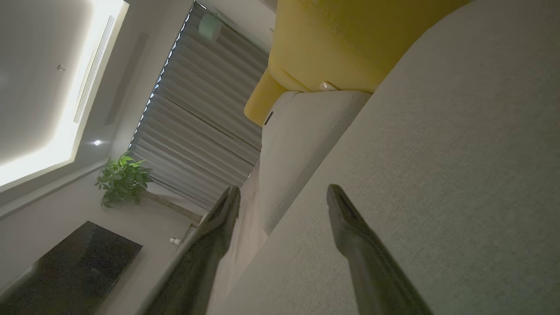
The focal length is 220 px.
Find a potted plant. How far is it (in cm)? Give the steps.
Position in the image: (123, 177)
Endpoints: (107, 207), (134, 161)
Apparent size = √((134 − 107)² + (207 − 161)²) = 53 px
True size ≈ 74.2 cm
Distance = focal length × true size ÷ apparent size = 220 × 74.2 ÷ 53 = 308.0 cm
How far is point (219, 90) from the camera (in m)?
3.502
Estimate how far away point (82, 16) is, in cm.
201.7
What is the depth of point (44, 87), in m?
2.080
